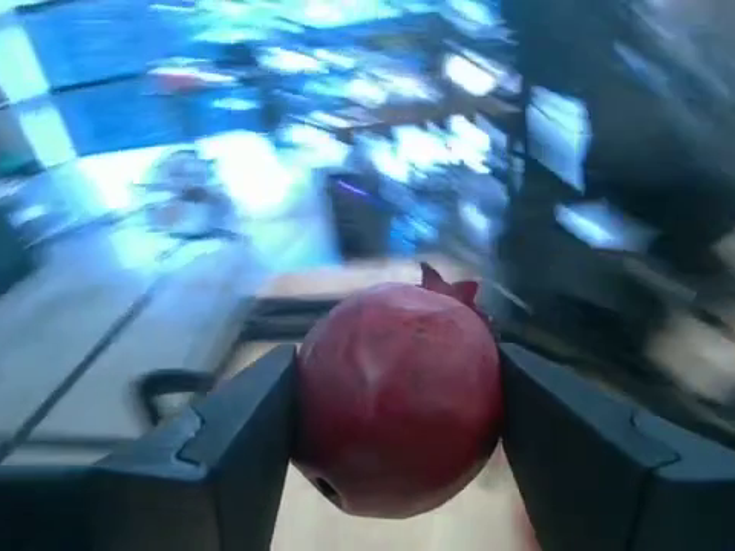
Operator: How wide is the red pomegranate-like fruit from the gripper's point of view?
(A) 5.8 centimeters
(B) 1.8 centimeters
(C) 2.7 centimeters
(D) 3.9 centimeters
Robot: (D)
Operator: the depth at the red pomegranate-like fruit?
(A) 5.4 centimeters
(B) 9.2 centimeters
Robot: (B)
